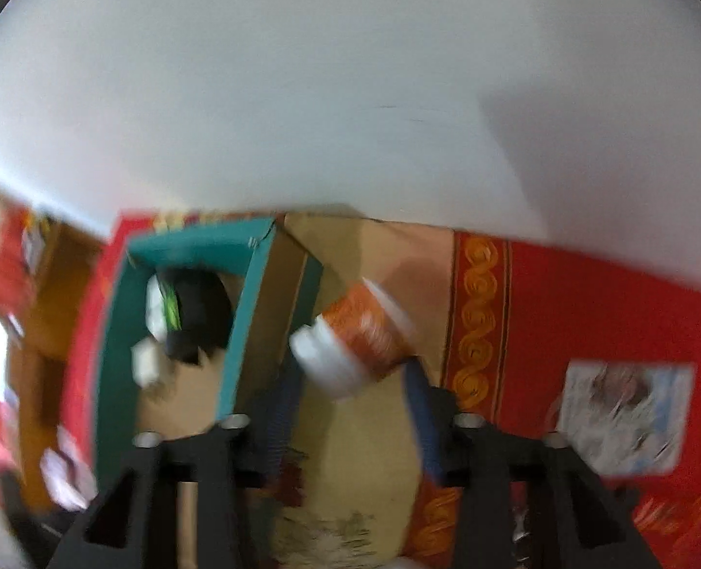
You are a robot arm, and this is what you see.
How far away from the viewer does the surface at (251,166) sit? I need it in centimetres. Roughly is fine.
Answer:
16 centimetres
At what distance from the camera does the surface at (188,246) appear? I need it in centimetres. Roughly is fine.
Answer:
17 centimetres
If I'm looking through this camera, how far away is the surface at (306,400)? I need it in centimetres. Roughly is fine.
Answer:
16 centimetres
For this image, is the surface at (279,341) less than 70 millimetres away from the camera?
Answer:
no
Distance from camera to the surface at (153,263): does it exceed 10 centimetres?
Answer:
yes
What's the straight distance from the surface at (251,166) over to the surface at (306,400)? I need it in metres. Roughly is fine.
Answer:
0.14 metres
